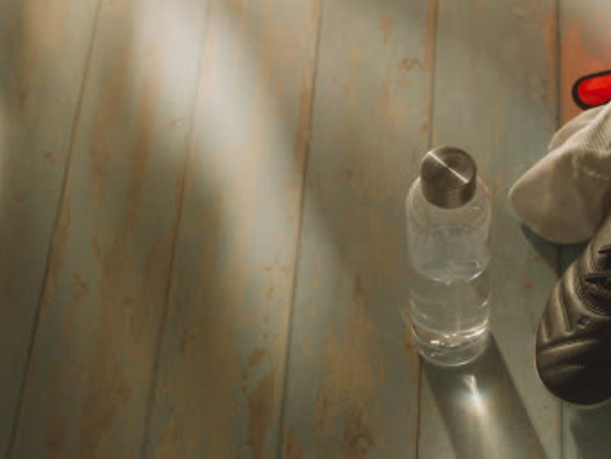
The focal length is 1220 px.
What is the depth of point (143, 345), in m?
1.141
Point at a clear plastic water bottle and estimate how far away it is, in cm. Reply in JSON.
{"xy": [449, 258], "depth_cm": 107.6}
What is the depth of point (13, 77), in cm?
127.2
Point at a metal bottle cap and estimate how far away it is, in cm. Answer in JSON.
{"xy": [447, 177], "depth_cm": 95.0}
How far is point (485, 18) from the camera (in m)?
1.252
